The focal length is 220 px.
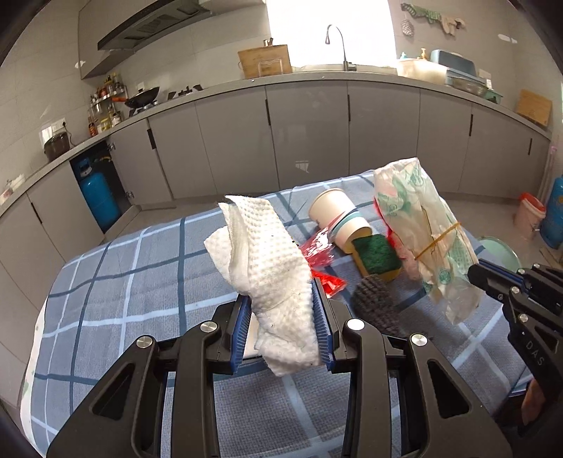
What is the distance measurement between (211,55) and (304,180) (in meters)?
1.30

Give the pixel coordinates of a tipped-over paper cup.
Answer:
(338, 215)

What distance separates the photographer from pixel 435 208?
13.6 cm

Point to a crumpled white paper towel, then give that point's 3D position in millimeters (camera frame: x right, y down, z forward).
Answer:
[271, 271], at (-4, 20, 107)

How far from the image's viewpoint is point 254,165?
1.27 m

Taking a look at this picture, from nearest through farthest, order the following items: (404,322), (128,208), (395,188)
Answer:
(395,188) → (404,322) → (128,208)

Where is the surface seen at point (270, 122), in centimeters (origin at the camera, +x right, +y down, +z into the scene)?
(-4.5, -59.3, 108.8)

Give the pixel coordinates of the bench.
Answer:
(123,282)

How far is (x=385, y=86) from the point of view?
0.85m

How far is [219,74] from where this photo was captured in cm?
136.0

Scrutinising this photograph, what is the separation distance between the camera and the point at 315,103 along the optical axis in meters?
0.99

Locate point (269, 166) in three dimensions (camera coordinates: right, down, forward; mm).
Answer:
(-55, -385, 1264)

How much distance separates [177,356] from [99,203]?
183.5 centimetres

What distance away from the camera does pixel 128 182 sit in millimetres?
1446

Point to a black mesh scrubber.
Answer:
(373, 307)

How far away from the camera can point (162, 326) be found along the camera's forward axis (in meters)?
0.24

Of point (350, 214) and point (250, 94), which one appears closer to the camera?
point (350, 214)

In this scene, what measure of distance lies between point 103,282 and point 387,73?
6.390 ft

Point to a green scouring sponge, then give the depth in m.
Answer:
[377,254], 0.263 m

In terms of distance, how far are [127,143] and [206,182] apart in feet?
2.36

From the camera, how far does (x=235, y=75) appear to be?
1359 mm

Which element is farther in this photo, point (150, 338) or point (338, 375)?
point (338, 375)
